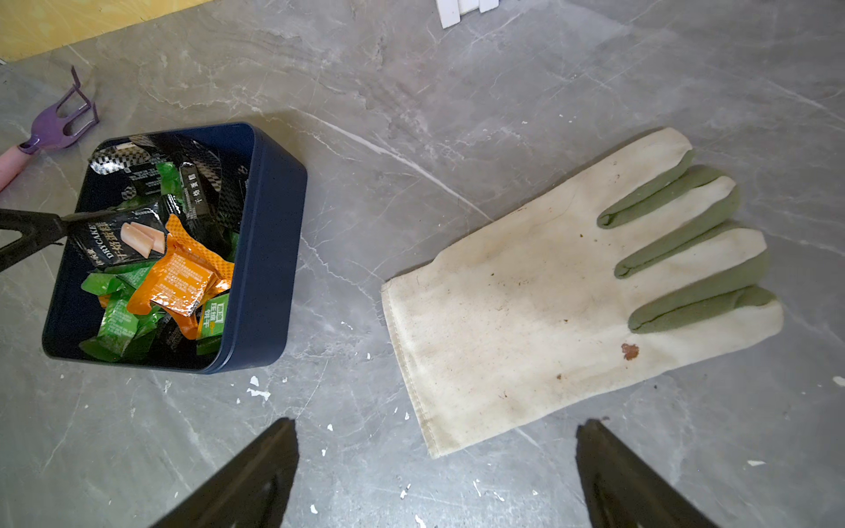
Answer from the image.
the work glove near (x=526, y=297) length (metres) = 0.250
